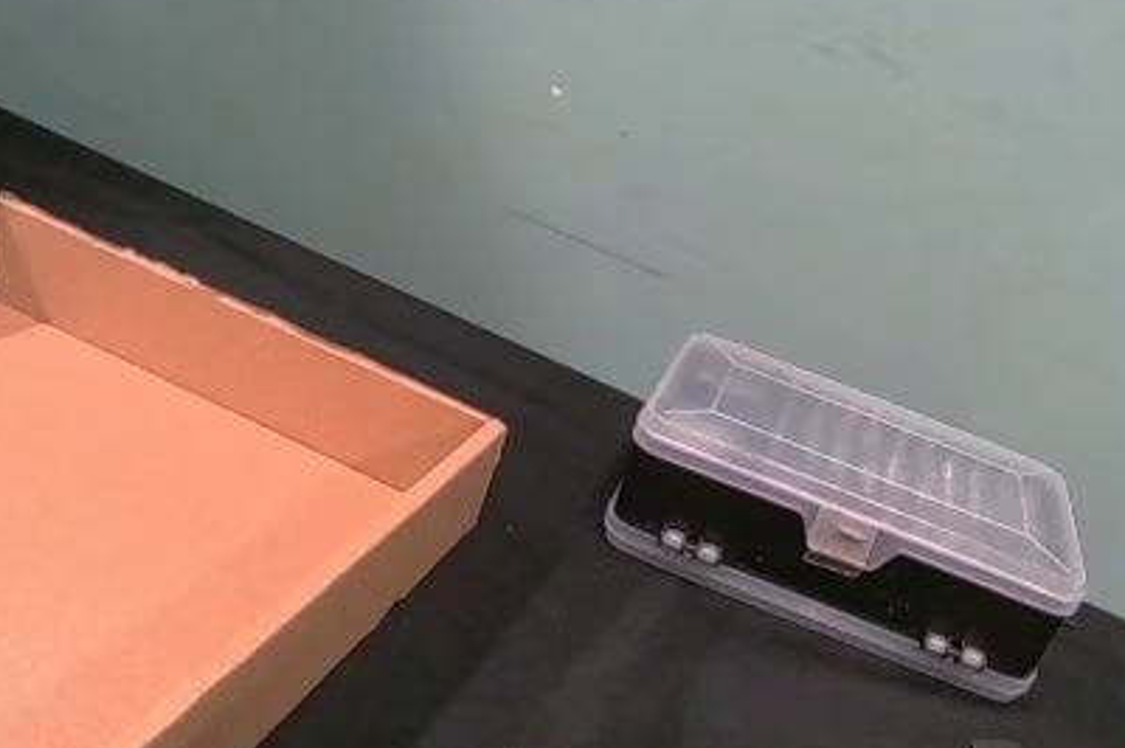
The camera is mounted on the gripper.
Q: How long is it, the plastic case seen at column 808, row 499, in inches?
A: 5.9
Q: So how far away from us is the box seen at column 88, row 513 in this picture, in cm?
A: 31.0
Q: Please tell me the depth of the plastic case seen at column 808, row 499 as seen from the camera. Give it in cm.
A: 35.3
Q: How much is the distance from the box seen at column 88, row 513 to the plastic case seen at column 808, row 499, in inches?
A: 8.4
